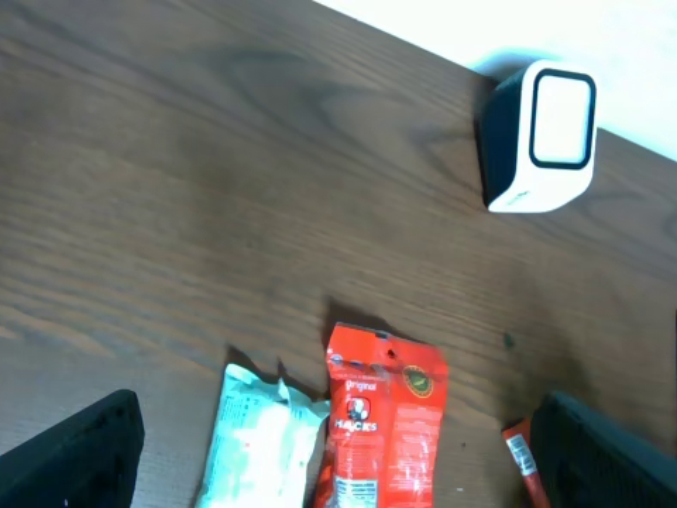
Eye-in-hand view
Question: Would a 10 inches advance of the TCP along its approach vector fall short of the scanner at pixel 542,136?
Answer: Yep.

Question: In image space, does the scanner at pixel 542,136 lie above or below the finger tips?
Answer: Above.

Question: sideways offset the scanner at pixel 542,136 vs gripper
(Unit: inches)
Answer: Right 7.2 inches.

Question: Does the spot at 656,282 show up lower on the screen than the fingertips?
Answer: Nope.

